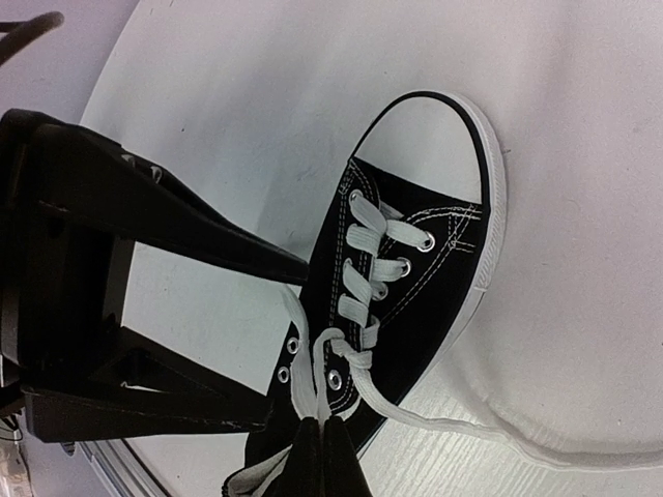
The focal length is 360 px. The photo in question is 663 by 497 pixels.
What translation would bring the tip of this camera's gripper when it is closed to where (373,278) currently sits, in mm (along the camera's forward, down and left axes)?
(61, -39, -19)

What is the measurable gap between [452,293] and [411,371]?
0.041 meters

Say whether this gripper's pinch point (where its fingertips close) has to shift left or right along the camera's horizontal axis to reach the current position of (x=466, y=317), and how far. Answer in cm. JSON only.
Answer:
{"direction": "right", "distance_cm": 6.6}

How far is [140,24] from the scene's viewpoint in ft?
1.419

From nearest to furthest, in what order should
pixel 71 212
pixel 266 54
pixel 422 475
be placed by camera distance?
pixel 71 212 → pixel 422 475 → pixel 266 54

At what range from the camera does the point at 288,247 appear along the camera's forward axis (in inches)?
9.19

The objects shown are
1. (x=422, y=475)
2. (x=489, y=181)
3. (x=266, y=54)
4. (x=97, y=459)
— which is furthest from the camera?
(x=97, y=459)

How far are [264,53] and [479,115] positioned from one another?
7.99 inches

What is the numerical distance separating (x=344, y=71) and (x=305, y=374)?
0.198 meters

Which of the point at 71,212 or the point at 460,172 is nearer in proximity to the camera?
the point at 71,212

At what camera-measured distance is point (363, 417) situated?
16.0 centimetres

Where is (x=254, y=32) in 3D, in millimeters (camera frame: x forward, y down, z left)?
(286, -201, 65)

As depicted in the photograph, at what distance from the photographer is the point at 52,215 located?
8.3 cm

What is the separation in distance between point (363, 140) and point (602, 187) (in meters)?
0.131

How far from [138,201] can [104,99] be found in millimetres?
506

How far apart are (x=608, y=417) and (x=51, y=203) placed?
0.243 m

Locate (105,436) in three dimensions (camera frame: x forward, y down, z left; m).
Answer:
(0.088, 0.059, 0.069)

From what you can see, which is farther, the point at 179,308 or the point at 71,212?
the point at 179,308

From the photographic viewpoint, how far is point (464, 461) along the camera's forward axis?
0.161 metres

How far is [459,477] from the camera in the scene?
0.525ft

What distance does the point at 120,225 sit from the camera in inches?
3.20

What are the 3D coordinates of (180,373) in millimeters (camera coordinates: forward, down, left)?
(118, 45, 52)

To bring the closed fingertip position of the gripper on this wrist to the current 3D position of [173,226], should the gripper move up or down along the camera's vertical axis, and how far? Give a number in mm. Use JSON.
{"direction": "up", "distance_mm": 57}

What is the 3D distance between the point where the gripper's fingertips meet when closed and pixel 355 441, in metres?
0.084

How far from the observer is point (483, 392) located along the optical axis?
0.163 m

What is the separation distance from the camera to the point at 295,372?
169 millimetres

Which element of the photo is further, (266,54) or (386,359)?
(266,54)
